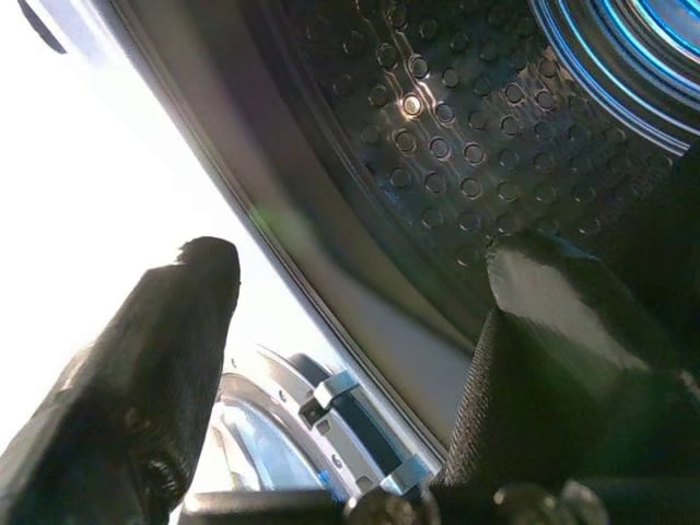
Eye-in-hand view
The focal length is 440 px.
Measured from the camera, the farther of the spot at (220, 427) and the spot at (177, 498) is the spot at (220, 427).
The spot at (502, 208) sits 0.50m from the camera.
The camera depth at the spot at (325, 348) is 0.31m.
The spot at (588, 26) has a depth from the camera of 0.53m.
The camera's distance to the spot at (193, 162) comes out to 0.24m.
